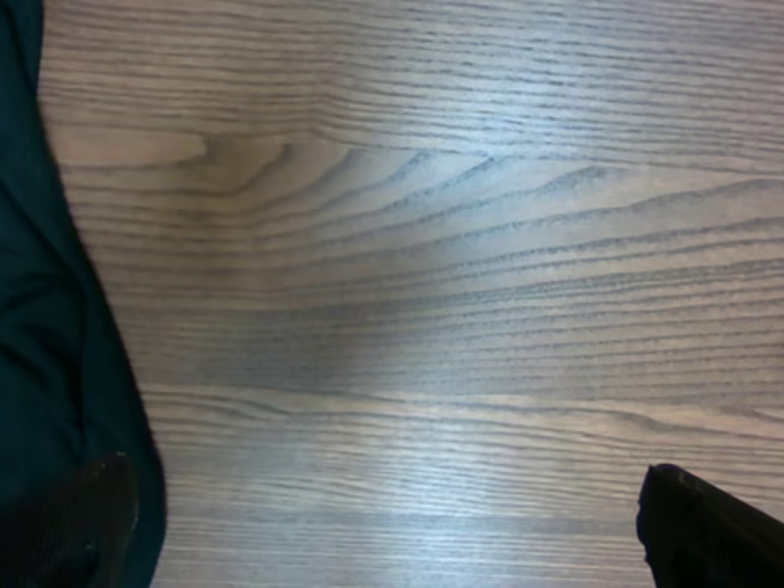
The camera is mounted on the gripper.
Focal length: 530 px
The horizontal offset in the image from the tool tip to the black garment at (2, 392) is nineteen centimetres to the left.
